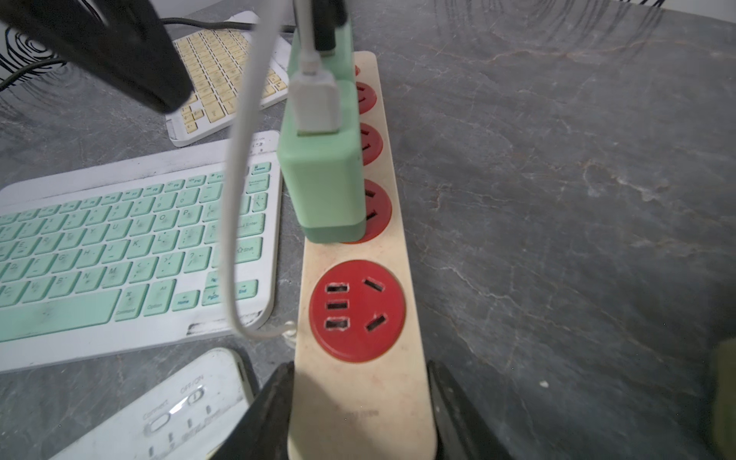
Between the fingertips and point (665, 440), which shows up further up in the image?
In the image, the fingertips appear further up.
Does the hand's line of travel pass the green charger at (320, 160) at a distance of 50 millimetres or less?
No
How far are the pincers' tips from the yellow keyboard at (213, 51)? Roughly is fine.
The straight-line distance between the gripper tips and the yellow keyboard at (213, 51) is 385 millimetres.
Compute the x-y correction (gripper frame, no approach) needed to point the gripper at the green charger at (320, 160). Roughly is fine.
To center the green charger at (320, 160) on the tool axis, the gripper moves 12 millimetres to the left and 71 millimetres up.
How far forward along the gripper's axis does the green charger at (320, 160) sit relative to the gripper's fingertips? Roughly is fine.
The approach depth from the fingertips to the green charger at (320, 160) is about 13 millimetres.
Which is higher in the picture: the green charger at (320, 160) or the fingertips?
In the picture, the green charger at (320, 160) appears higher than the fingertips.
